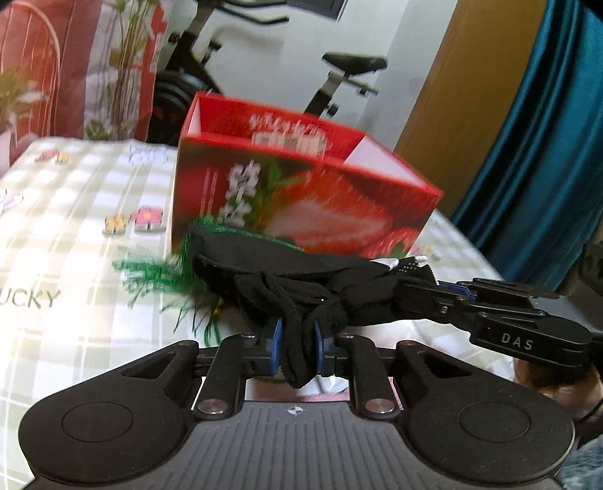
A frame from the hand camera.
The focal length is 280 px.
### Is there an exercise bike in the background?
Yes, an exercise bike stands behind the table.

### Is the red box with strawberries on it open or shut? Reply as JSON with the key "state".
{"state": "open"}

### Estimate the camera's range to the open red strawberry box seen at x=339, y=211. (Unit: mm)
301 mm

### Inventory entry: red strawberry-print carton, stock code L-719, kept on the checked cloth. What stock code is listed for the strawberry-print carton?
Stock code L-719

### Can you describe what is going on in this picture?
A black gripper holds a piece of dark fabric in front of a red strawberry-printed box on a checked cloth, with a second gripper reaching in from the right and an exercise bike and teal curtain behind.

